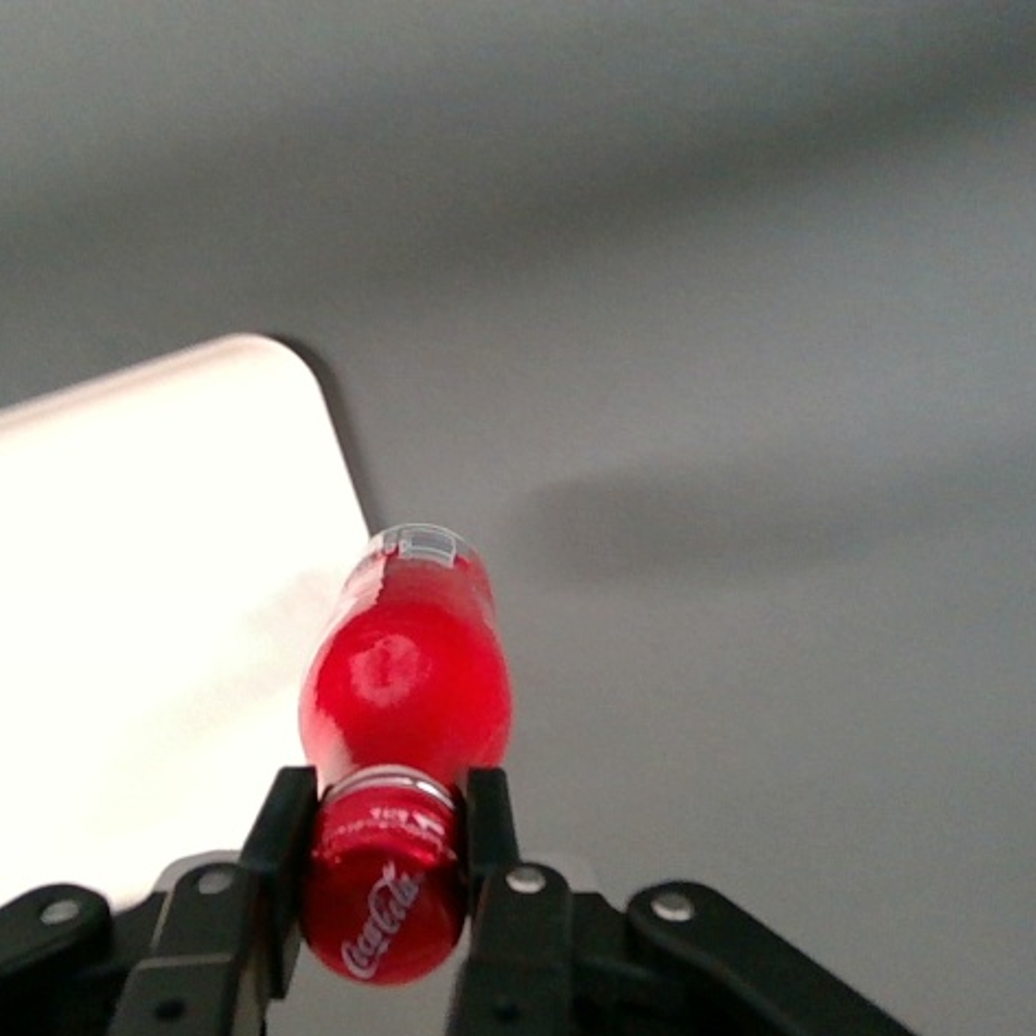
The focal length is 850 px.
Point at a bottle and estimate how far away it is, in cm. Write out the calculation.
Pixel: (406, 695)
Edges: (307, 755), (502, 755)
Size in the image = 502 − 307 = 195 px
True size ≈ 3.9 cm
Distance from the camera = focal length × true size ÷ size in the image = 850 × 3.9 ÷ 195 = 17.0 cm
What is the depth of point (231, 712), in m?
0.42
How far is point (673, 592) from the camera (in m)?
0.41
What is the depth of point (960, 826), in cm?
42.7
